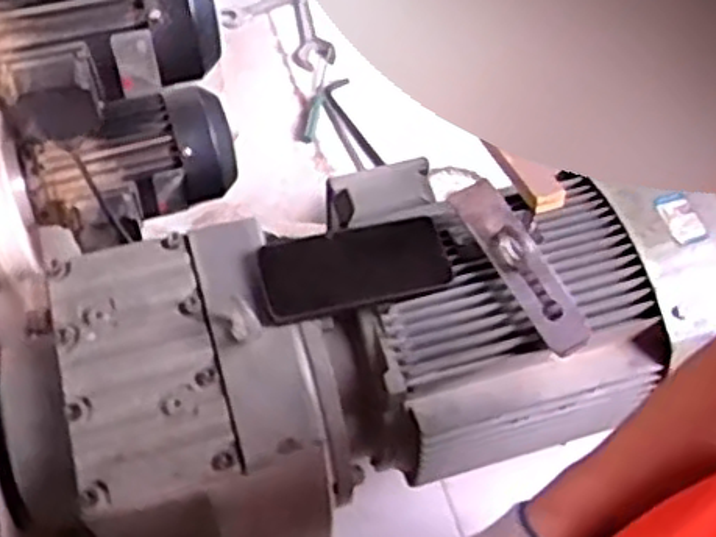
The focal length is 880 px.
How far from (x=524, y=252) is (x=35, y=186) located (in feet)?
1.53

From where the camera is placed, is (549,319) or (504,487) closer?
(549,319)

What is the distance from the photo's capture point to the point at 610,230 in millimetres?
800

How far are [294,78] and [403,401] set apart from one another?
66.3 cm

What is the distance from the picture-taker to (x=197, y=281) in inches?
29.61

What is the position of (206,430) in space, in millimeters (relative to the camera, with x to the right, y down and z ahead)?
(-118, 126, 687)

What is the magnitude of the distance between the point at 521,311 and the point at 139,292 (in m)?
0.33

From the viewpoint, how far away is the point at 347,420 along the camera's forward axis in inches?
29.74

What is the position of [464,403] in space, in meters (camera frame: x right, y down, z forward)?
(0.092, 0.117, 0.759)

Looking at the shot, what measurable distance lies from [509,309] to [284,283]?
0.19 m

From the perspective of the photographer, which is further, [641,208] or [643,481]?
[641,208]

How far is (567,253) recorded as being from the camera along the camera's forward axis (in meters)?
0.78

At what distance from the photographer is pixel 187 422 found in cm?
68.8

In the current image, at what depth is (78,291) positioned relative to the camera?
2.426 ft

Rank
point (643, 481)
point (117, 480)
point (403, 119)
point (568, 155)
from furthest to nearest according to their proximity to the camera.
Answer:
1. point (403, 119)
2. point (568, 155)
3. point (117, 480)
4. point (643, 481)

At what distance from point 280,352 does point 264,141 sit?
1.743 ft

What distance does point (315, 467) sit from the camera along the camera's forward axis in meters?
0.70

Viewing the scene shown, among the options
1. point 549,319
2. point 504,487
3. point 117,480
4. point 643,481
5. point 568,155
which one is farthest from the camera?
point 504,487

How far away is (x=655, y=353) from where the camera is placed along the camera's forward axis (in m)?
0.79

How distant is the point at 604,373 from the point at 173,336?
376 millimetres

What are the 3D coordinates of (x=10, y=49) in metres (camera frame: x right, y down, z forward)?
(-0.263, -0.166, 0.664)

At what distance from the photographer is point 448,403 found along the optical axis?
756 mm

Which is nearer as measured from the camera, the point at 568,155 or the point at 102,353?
the point at 102,353
